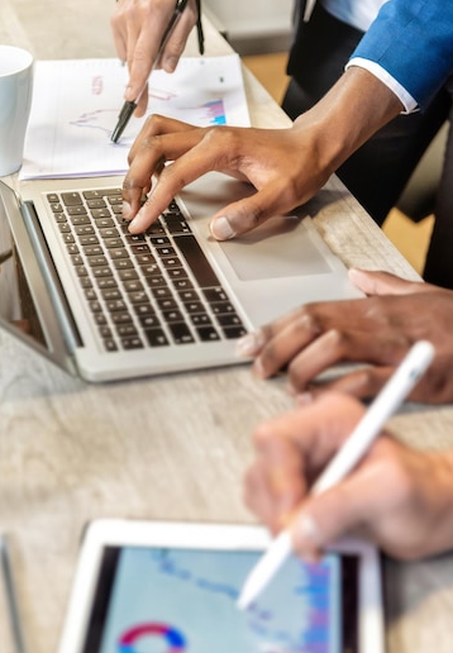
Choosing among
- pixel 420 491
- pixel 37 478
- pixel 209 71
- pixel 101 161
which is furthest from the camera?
pixel 209 71

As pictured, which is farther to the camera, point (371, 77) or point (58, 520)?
point (371, 77)

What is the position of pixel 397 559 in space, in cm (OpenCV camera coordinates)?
(10, 14, 57)

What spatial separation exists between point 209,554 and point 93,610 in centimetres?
8

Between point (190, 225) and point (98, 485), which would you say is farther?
point (190, 225)

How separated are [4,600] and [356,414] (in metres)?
0.24

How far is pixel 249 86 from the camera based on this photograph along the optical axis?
1272 mm

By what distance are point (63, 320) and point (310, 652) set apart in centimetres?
37

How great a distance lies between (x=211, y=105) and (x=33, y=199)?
0.33 metres

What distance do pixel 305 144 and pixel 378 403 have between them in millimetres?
517

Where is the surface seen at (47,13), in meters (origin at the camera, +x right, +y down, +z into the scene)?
(-0.28, -0.49, 1.47)

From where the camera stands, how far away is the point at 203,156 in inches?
36.6

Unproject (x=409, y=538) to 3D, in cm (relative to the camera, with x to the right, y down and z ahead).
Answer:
(11, 12, 55)

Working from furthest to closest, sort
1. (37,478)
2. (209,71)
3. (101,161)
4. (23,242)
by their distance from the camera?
(209,71) → (101,161) → (23,242) → (37,478)

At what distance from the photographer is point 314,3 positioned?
149 cm

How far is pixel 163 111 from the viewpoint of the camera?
46.5 inches

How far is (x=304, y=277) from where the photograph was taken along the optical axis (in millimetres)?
848

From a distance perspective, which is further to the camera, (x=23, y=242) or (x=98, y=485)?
(x=23, y=242)

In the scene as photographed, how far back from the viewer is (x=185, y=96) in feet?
4.00

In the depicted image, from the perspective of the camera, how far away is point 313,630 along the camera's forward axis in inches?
20.1

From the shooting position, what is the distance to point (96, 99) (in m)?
1.20

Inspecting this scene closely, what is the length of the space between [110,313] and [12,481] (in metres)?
0.19

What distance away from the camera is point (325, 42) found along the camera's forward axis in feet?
4.78
